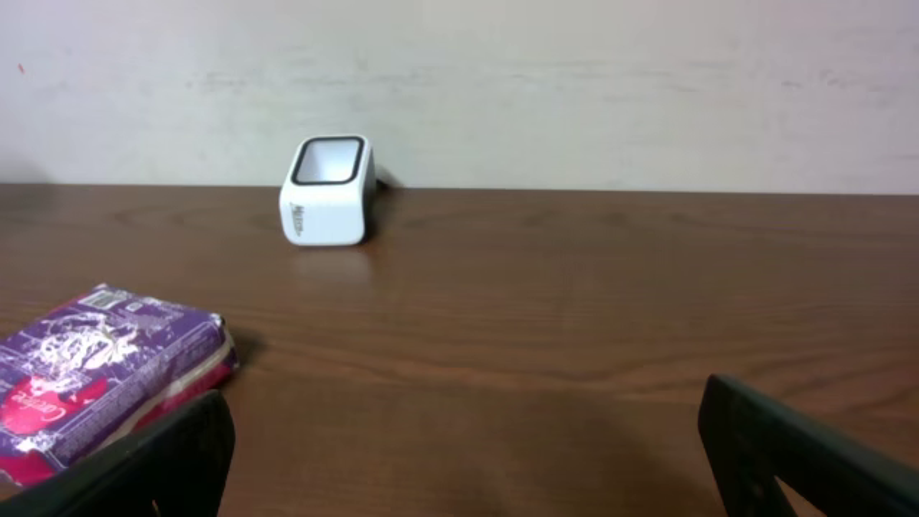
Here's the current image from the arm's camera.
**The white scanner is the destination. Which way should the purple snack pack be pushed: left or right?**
right

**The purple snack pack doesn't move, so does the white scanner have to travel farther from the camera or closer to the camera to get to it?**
closer

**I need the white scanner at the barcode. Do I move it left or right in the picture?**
left

